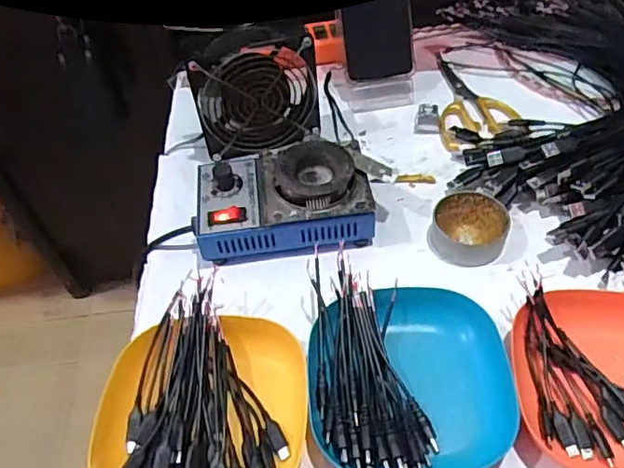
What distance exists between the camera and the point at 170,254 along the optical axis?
1.685 ft

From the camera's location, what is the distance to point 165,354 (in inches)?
16.26

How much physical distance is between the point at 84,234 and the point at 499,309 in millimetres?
785

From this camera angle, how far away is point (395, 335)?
431 millimetres

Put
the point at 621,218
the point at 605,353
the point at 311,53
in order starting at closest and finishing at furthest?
the point at 605,353
the point at 621,218
the point at 311,53

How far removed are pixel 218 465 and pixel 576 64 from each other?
0.565m

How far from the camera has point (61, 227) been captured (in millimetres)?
1003

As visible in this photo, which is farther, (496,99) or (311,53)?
(496,99)

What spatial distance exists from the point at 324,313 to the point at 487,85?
0.366 meters

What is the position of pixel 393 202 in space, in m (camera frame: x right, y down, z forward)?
(0.077, -0.030, 0.534)

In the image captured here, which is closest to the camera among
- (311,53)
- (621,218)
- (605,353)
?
(605,353)

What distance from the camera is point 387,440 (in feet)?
1.196

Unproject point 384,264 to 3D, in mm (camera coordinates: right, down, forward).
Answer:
(63, 26, 486)

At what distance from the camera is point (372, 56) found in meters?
0.621

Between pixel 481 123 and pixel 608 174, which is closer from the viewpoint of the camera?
pixel 608 174

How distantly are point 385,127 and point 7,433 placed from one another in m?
0.810

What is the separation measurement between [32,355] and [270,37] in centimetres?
81.3

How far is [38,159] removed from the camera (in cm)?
89.0

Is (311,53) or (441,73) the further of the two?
(441,73)

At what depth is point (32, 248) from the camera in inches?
41.31

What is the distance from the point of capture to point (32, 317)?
43.72 inches

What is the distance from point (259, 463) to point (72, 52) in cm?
54.9

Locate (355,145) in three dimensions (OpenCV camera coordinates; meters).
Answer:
(0.040, -0.081, 0.519)
